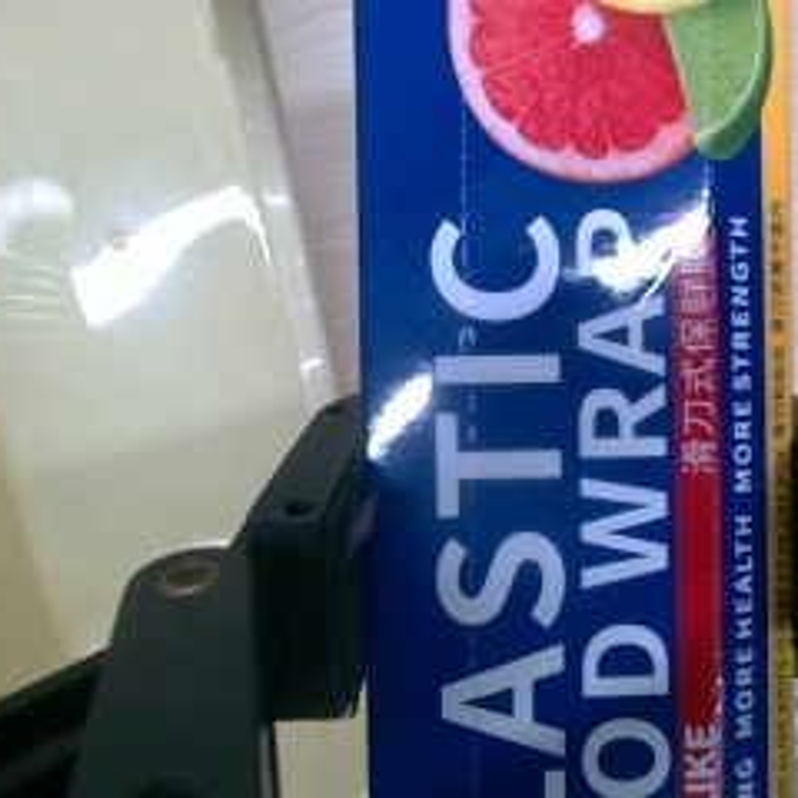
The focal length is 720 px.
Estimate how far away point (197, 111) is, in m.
0.317
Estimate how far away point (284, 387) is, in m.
0.338
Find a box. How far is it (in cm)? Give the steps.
Position in the image: (573, 124)
Edge pixels: (364, 399), (790, 394)
Apparent size = √((790 − 364)² + (399 − 394)²) = 426 px
True size ≈ 5.0 cm
Distance from the camera = focal length × true size / apparent size = 720 × 5.0 / 426 = 8.5 cm
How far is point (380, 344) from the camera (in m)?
0.084
